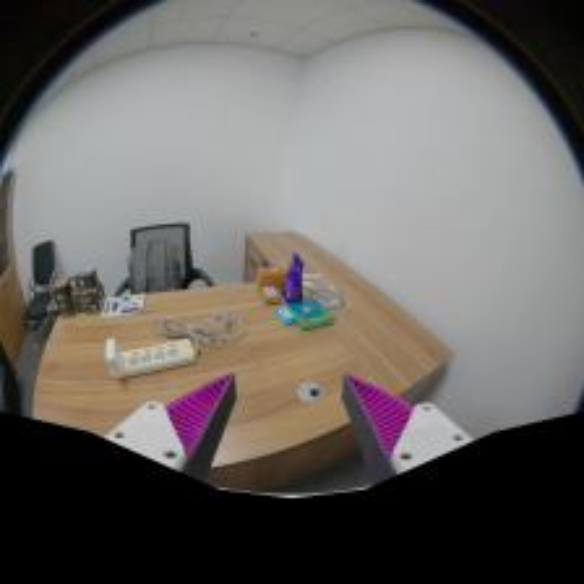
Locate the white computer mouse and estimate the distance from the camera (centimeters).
Not in view.
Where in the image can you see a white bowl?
Not visible.
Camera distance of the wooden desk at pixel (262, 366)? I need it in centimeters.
62.5
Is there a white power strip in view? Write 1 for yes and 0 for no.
1
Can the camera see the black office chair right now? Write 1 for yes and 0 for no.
1
